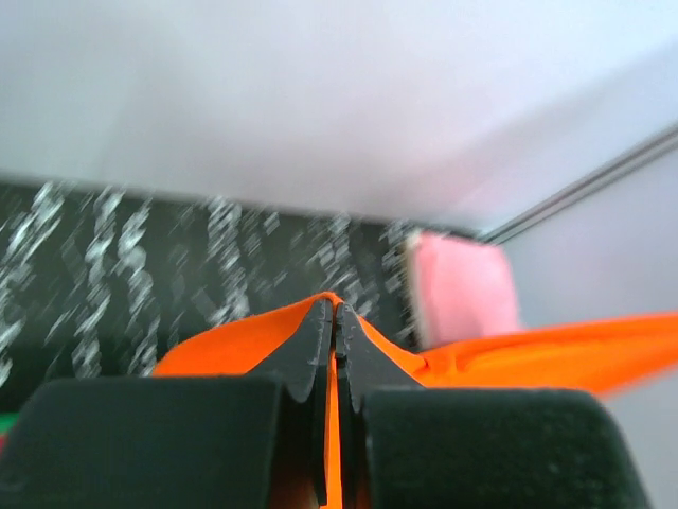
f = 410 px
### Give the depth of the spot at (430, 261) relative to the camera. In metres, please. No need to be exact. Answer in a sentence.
The estimated depth of the spot at (430, 261) from the camera is 0.77 m.

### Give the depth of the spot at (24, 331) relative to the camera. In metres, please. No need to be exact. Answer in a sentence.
The estimated depth of the spot at (24, 331) from the camera is 0.48 m.

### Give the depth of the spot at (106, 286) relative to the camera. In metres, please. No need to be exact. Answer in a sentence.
The estimated depth of the spot at (106, 286) from the camera is 0.54 m.

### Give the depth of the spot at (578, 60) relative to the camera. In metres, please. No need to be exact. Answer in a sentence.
The estimated depth of the spot at (578, 60) from the camera is 0.50 m.

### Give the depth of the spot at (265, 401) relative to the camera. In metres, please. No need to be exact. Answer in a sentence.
The estimated depth of the spot at (265, 401) from the camera is 0.04 m.

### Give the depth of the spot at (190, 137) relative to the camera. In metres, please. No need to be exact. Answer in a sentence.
The estimated depth of the spot at (190, 137) from the camera is 0.52 m.

